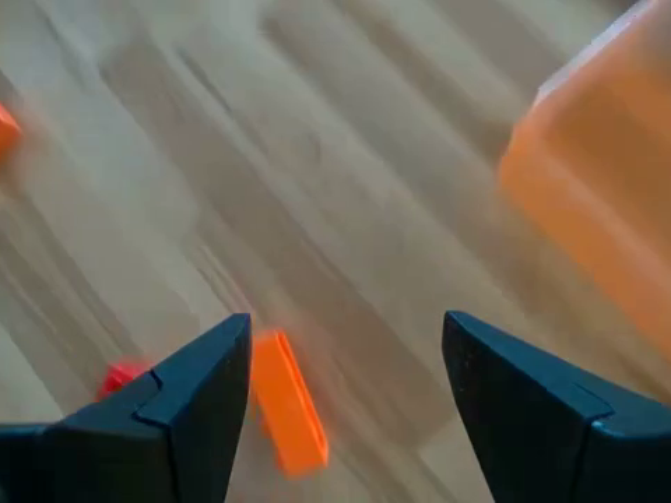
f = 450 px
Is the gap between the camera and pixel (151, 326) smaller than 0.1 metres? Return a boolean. false
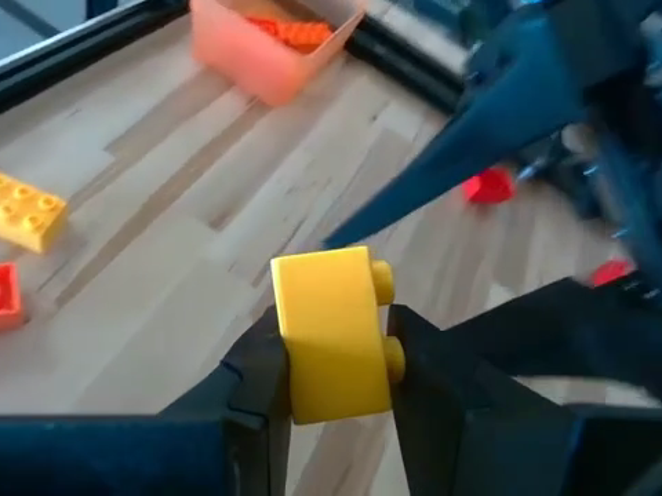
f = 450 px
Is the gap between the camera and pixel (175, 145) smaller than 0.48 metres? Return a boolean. true
